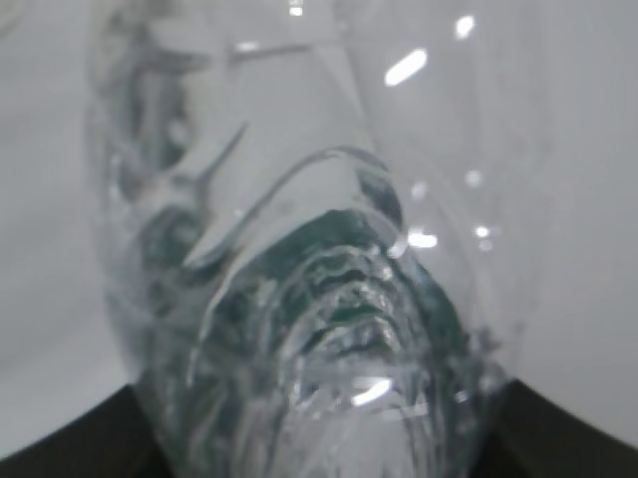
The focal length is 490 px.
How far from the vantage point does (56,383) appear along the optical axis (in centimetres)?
26.7

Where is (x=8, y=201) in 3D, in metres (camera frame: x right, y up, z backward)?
(-0.168, 0.010, -0.264)

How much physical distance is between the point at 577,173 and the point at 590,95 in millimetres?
51

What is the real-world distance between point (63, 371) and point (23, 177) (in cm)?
10.8

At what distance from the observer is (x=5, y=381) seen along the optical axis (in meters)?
0.257

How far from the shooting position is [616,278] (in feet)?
0.914

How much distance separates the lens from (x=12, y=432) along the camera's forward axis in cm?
25.6

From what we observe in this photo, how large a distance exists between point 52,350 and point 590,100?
0.345 meters

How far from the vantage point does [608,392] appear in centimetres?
27.0

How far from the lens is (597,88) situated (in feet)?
0.991

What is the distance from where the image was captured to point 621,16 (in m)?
0.303

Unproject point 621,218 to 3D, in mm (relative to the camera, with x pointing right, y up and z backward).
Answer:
(172, 1, -283)

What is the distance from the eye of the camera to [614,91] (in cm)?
29.8

